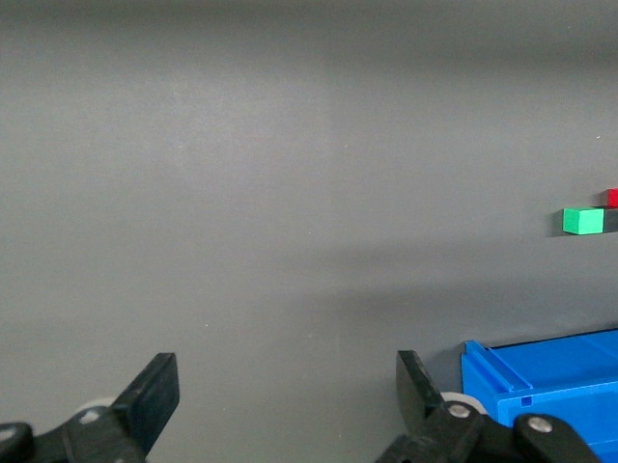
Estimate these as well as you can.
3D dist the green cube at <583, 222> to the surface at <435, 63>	313 mm
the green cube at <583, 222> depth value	534 mm
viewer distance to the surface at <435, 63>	517 mm
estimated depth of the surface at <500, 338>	597 mm
